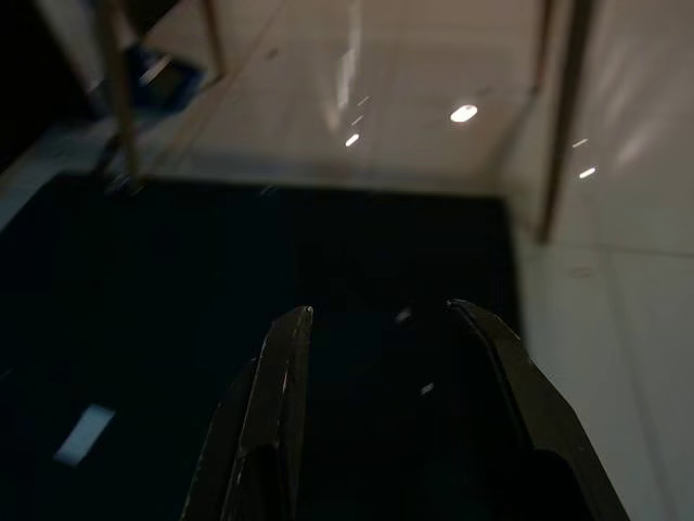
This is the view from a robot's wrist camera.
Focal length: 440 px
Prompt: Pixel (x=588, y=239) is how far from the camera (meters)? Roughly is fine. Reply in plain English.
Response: Pixel (x=588, y=239) sits about 1.01 metres away.

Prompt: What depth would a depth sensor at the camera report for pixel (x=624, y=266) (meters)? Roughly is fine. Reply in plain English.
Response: Depth: 0.96 metres.

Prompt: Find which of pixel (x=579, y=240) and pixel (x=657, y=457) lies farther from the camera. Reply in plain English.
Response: Pixel (x=579, y=240) is farther.

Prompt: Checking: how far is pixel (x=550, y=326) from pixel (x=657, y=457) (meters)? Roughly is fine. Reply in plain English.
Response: Close to 0.26 metres.

